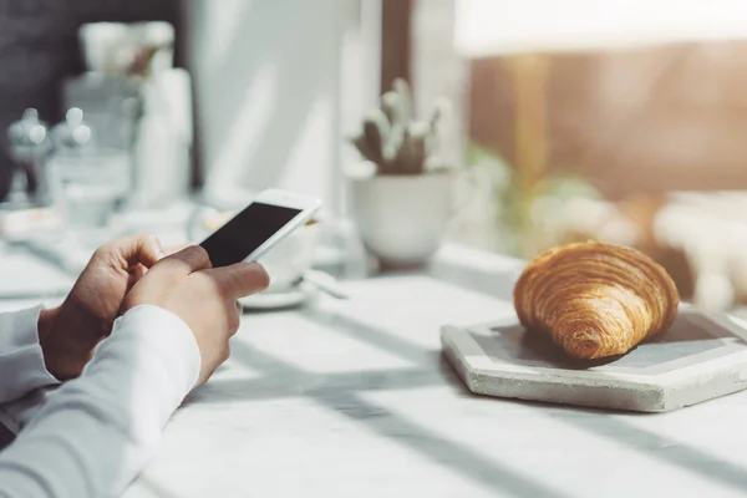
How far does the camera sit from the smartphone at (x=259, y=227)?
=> Around 35.4 inches.
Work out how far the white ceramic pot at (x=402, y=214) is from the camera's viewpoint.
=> Its depth is about 45.4 inches.
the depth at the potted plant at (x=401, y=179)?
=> 44.8 inches.
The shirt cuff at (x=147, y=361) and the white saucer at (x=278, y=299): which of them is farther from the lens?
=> The white saucer is further away.
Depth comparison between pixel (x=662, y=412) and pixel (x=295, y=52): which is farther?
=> Farther: pixel (x=295, y=52)
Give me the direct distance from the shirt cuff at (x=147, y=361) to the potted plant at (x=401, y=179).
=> It's about 17.6 inches.
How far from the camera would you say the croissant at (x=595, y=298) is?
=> Maybe 32.5 inches.
